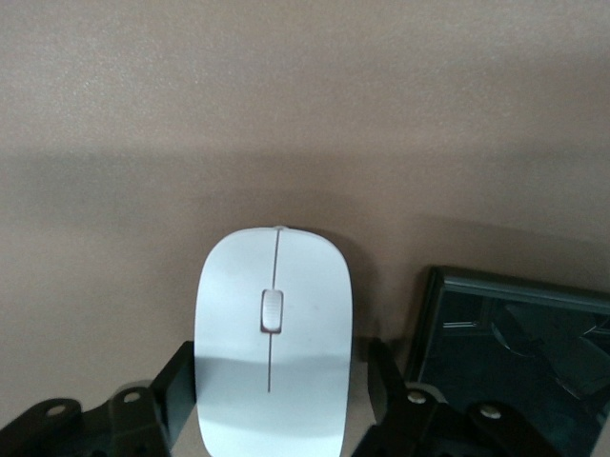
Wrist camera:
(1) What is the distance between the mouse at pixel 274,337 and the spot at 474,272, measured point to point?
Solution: 77 mm.
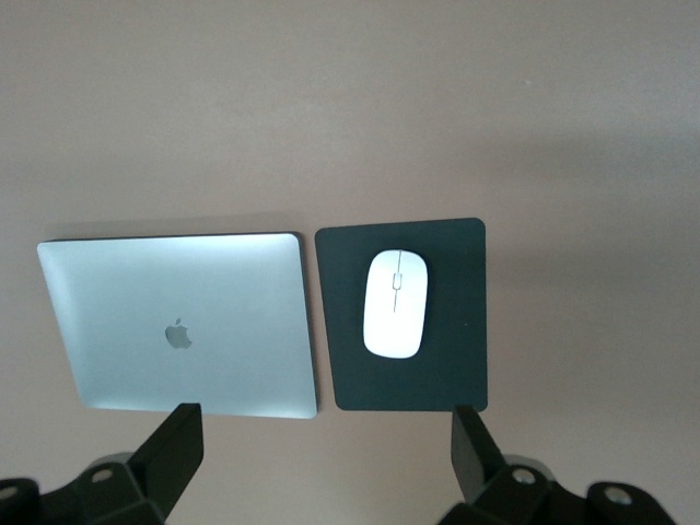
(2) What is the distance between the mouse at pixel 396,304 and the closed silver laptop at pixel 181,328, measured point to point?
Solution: 240 mm.
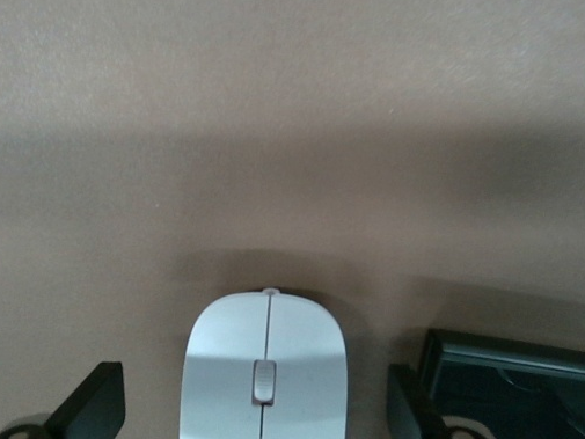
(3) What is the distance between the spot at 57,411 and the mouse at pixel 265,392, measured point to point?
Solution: 61 mm.
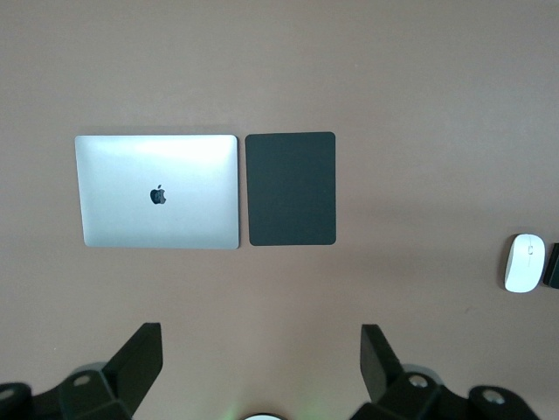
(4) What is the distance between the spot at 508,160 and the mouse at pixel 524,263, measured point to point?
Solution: 191 mm.
